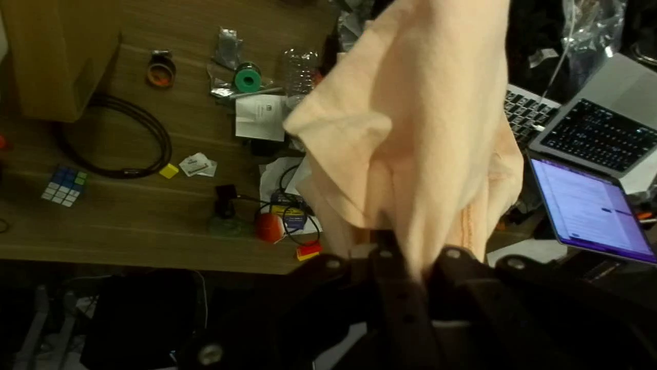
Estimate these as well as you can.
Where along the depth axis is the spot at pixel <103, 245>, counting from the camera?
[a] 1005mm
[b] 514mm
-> [a] 1005mm
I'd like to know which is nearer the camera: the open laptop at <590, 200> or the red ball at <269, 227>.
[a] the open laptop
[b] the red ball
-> [a] the open laptop
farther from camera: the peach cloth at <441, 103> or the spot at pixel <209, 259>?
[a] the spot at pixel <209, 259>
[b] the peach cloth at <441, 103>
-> [a] the spot at pixel <209, 259>
